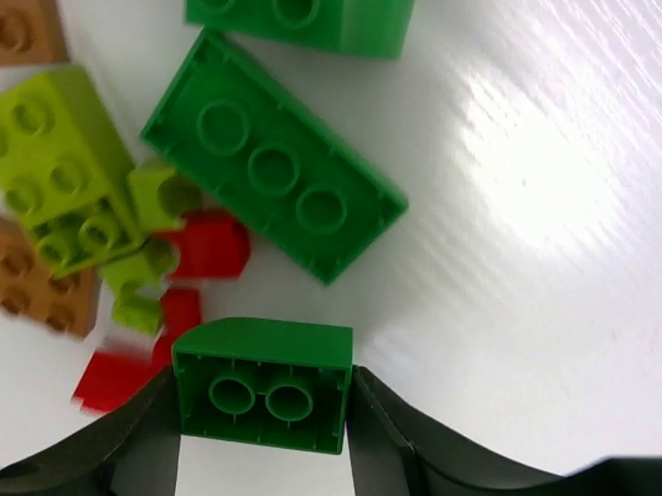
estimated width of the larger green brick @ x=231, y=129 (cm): 3.2
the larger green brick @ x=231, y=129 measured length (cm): 6.3
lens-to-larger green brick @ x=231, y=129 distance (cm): 12.1
